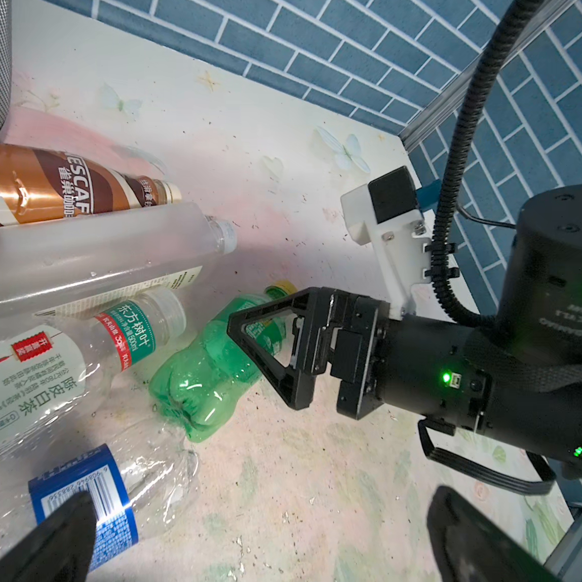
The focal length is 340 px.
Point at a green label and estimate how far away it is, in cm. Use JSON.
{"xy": [126, 312], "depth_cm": 23.4}
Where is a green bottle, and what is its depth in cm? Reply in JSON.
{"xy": [197, 386], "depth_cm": 24.3}
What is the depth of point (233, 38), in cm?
49.0
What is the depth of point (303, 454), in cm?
32.4
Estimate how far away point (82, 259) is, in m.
0.228
